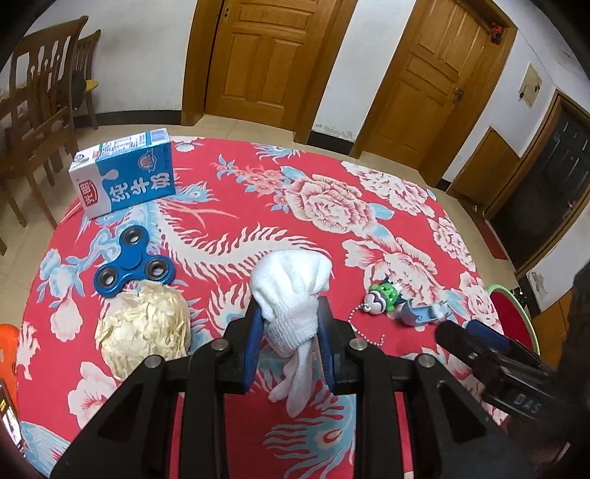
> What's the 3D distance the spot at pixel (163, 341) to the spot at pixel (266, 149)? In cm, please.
29.1 centimeters
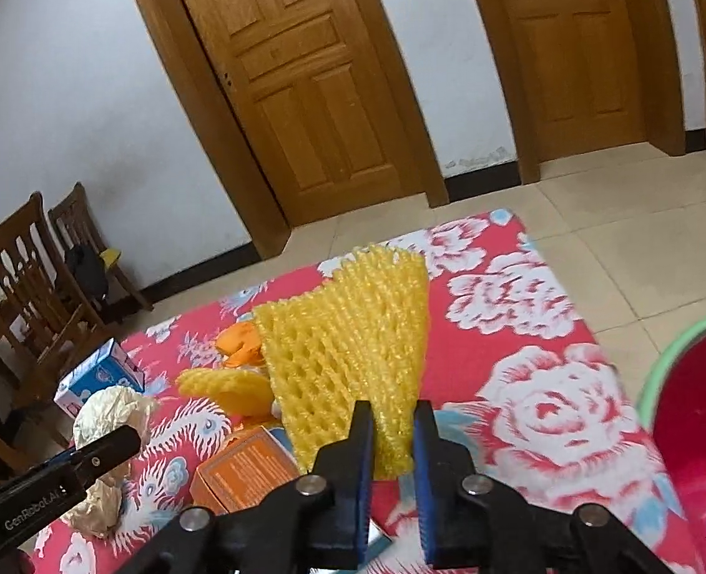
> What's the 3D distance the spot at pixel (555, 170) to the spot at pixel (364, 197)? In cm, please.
98.8 centimeters
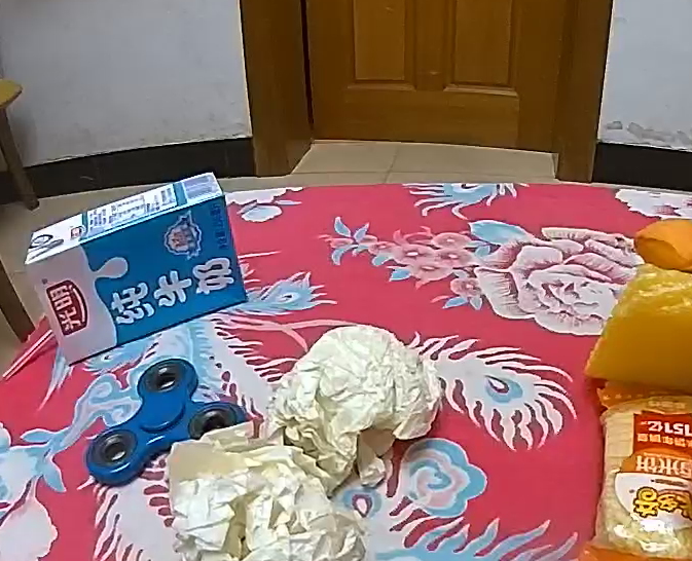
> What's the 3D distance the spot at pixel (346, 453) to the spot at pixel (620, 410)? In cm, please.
10.4 centimeters
